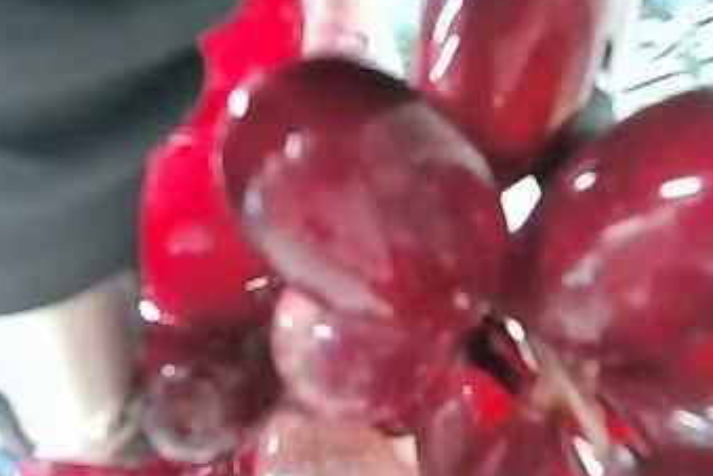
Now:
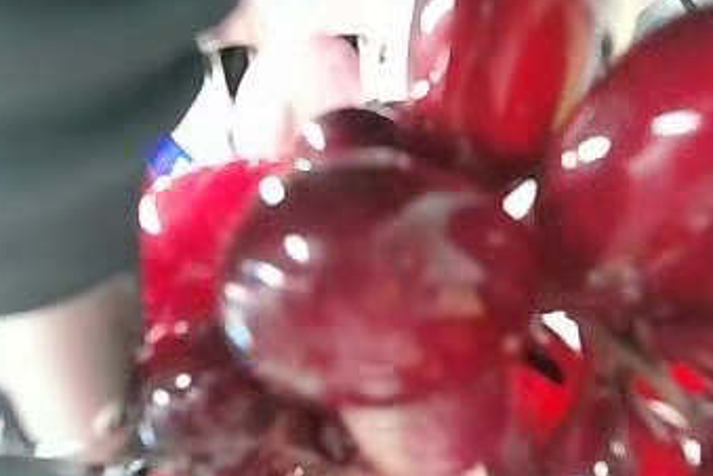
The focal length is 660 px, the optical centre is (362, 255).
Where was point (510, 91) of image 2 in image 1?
moved
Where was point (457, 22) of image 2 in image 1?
moved
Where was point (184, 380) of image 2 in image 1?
moved
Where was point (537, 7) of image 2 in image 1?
moved
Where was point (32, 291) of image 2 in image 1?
on the gripper
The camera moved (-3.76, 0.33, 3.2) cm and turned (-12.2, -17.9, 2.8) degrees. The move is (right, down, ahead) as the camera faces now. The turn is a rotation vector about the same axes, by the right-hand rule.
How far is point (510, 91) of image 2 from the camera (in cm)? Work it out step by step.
Match in image 1: it moved, so can't triangulate
Depth ≈ 8.8 cm
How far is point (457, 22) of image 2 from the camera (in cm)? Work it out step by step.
Match in image 1: it moved, so can't triangulate
Depth ≈ 8.7 cm
